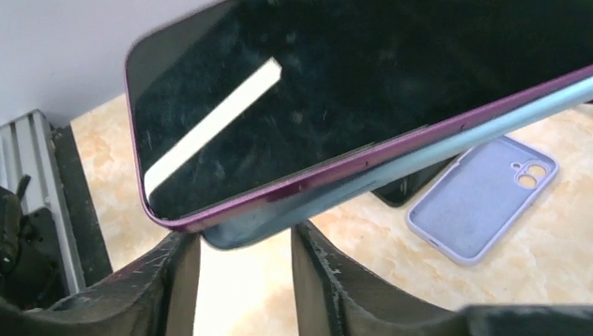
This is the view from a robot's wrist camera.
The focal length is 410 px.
In this photo, of the lilac case located at (484, 197) and the spot at (270, 162), the more distant one is the lilac case located at (484, 197).
The blue case located at (264, 226) lies at roughly 10.9 cm from the camera.
Looking through the camera, the spot at (195, 249) is about 12.3 cm away.
Measured from the camera, the spot at (255, 137) is 10.5 cm away.
The spot at (152, 19) has a depth from the camera of 61.1 cm.
